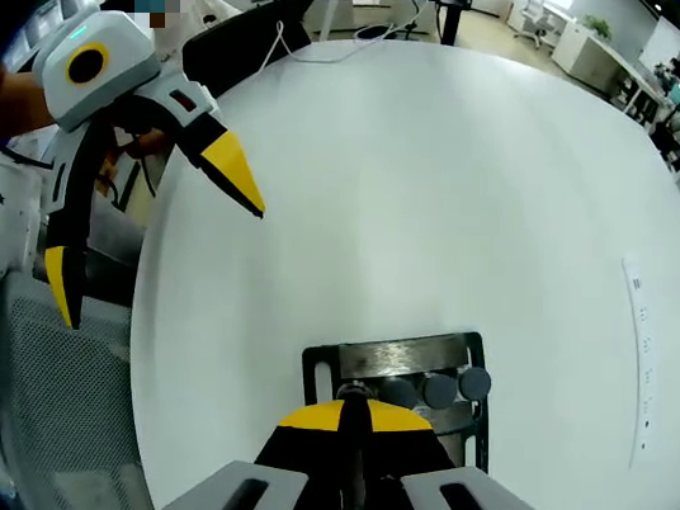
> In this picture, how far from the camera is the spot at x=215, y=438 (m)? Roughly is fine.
0.17 m
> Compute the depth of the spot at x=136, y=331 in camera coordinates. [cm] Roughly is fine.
21 cm
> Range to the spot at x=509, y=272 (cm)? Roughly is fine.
21 cm
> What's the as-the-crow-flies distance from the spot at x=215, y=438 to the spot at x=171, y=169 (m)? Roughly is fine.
0.30 m
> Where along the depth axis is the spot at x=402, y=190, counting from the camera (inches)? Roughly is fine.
10 in
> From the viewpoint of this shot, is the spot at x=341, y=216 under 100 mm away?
no
